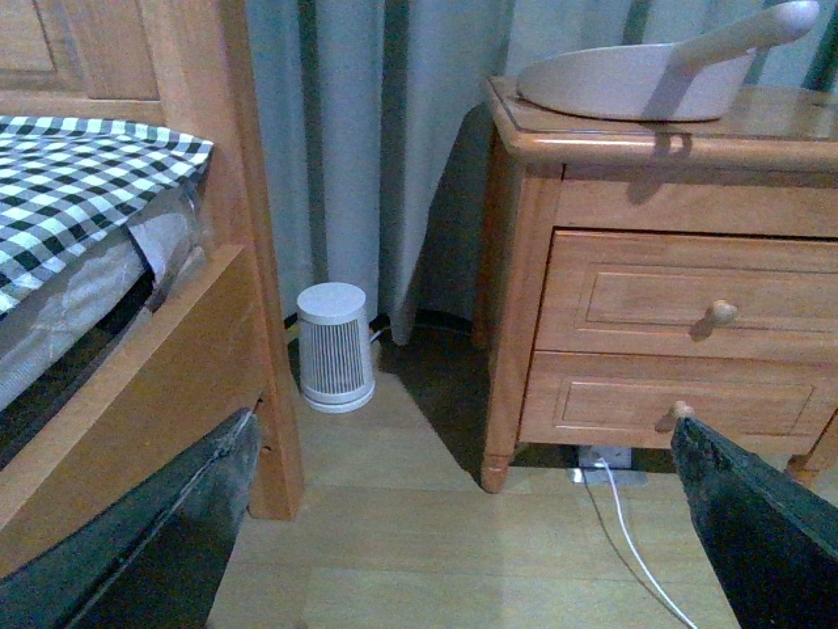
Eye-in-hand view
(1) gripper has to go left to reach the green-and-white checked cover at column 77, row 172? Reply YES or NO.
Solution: YES
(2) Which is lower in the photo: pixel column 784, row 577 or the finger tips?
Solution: In the photo, pixel column 784, row 577 appears lower than the finger tips.
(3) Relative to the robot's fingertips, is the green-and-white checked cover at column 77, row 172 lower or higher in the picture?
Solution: In the picture, the green-and-white checked cover at column 77, row 172 appears higher than the robot's fingertips.
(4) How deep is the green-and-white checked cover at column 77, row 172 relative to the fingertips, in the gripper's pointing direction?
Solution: Looks like 266 mm.
